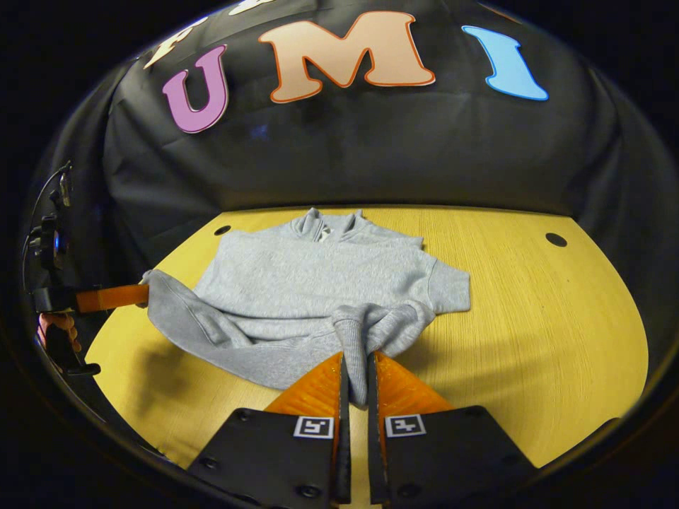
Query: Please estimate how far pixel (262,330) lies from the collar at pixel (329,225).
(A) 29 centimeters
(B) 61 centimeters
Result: A
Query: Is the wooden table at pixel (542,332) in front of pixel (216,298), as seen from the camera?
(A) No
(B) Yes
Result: B
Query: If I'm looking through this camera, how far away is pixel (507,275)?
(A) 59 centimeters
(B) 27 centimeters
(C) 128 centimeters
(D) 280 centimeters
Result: B
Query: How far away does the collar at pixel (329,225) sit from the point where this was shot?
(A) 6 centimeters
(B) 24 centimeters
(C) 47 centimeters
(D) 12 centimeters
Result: C
